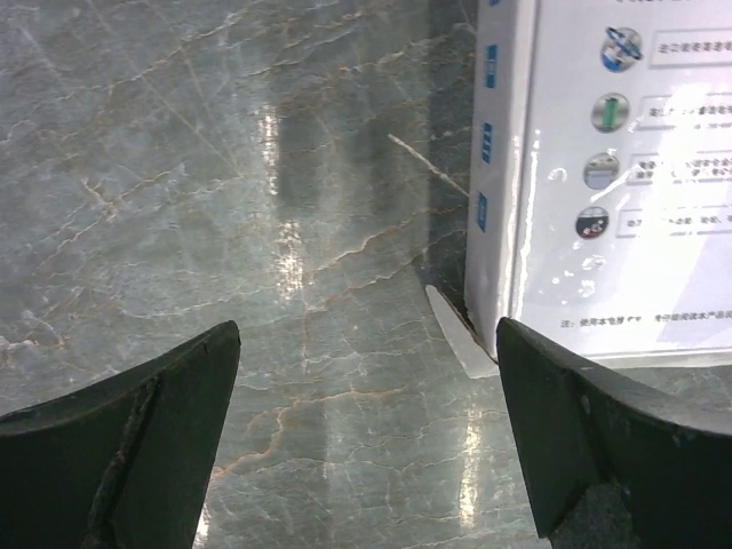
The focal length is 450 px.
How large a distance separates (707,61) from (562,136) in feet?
0.172

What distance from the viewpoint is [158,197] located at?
222 mm

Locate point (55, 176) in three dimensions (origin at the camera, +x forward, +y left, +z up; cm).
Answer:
(21.6, 15.5, 4.9)

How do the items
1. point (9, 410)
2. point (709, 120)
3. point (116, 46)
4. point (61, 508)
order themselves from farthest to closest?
1. point (9, 410)
2. point (116, 46)
3. point (709, 120)
4. point (61, 508)

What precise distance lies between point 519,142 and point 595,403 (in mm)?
104

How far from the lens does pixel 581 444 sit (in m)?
0.090

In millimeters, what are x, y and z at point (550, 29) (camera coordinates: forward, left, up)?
(145, -58, 81)

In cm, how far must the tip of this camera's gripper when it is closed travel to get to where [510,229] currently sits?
7.0

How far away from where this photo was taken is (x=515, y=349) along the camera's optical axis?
13.1 centimetres

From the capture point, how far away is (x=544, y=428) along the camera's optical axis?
4.28 inches

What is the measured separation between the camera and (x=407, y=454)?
29.8 cm

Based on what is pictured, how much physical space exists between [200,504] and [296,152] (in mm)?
156

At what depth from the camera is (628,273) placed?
18.1 centimetres

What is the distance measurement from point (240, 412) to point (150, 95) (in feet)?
0.606

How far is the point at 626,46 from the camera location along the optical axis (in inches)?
5.82

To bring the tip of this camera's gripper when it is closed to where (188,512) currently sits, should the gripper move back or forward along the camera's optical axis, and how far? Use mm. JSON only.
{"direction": "back", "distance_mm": 41}

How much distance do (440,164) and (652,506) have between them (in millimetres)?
178

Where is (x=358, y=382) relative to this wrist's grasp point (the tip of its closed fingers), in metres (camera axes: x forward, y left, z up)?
(0.124, 0.007, -0.046)

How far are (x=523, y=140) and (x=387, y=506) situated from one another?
0.879 feet

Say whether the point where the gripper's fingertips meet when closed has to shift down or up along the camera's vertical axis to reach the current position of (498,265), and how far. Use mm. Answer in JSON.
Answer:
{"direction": "up", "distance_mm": 23}

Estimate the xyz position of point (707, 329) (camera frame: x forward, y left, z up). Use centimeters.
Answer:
(19.4, -14.7, -2.4)

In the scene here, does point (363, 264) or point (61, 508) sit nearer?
point (61, 508)

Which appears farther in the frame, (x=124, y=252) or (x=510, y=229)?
(x=124, y=252)

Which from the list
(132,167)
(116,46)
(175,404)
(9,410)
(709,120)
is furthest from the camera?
(9,410)

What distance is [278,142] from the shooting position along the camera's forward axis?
0.703ft

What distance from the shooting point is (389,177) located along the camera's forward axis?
0.732 feet

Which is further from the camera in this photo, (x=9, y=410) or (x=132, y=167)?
(x=9, y=410)
